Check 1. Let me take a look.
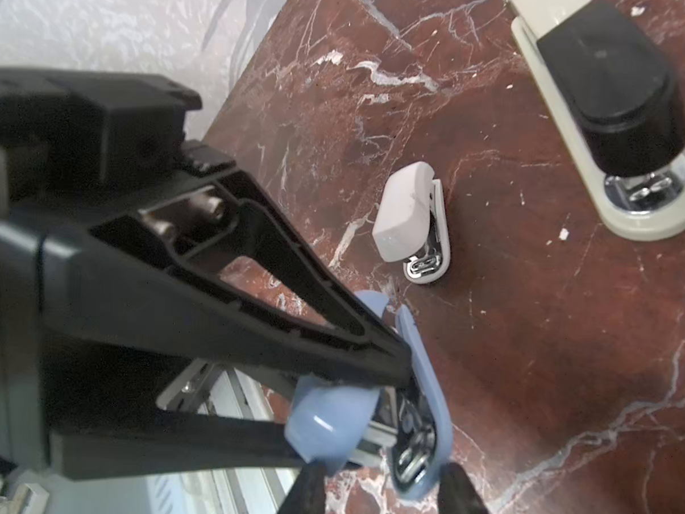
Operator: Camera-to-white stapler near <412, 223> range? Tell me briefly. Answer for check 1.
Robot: Somewhere near 18.5cm.
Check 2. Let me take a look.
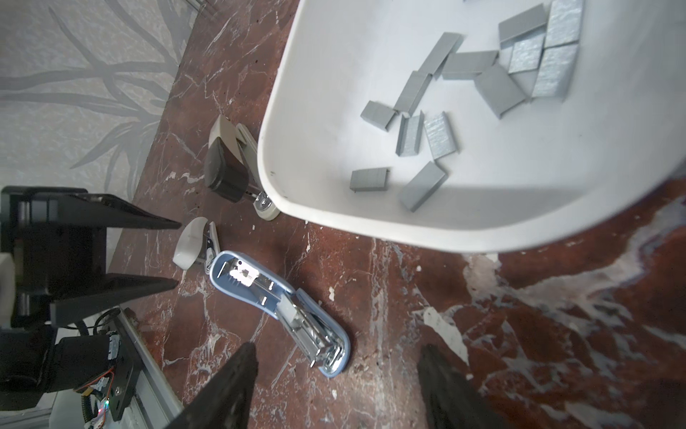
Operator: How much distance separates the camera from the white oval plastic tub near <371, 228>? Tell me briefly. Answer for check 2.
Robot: About 8.6cm from the camera.
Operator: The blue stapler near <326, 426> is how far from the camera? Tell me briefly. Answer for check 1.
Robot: Estimated at 9.3cm.
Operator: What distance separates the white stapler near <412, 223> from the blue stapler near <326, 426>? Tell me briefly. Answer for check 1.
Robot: approx 11.3cm
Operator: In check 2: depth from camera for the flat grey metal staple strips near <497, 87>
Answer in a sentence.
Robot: The flat grey metal staple strips near <497, 87> sits about 12.7cm away.
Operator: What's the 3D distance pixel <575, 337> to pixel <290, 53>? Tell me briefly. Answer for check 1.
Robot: Just about 43.5cm.
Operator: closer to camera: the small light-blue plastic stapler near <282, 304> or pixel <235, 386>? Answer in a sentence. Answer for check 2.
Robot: Pixel <235, 386> is the nearer one.
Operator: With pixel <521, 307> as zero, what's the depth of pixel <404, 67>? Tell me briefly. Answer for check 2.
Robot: 6.7cm behind.
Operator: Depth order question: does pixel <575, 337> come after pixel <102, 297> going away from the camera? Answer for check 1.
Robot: Yes.
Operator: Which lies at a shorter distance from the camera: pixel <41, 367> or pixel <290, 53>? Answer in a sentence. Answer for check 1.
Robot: It looks like pixel <41, 367> is nearer.
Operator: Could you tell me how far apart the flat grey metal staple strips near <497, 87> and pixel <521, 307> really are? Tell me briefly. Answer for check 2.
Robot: Roughly 10.4cm in a straight line.
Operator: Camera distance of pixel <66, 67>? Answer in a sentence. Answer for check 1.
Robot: It's roughly 53.5cm from the lens.
